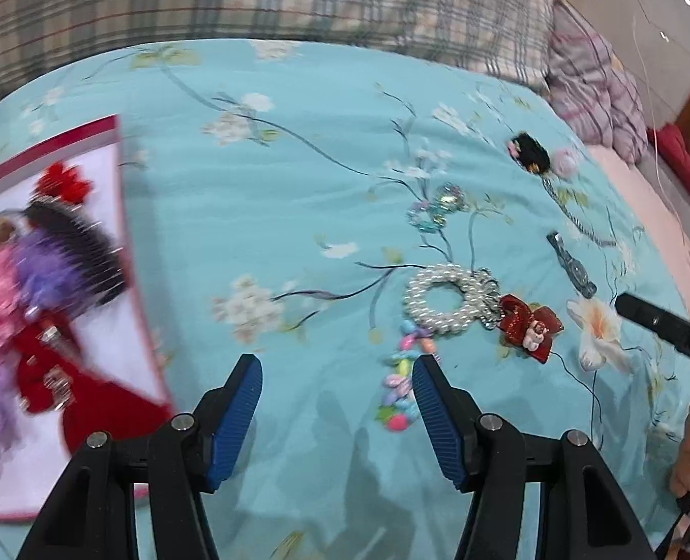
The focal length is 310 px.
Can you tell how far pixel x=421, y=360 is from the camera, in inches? Approx. 4.3 in.
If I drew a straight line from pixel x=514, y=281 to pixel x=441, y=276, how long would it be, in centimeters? Approx. 7.5 cm.
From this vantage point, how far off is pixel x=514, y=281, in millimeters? Approx. 242 mm.
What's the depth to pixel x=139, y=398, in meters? Approx. 0.135 m.
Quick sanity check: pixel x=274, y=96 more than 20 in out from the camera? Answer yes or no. No.
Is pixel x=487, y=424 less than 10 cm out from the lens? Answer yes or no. Yes.
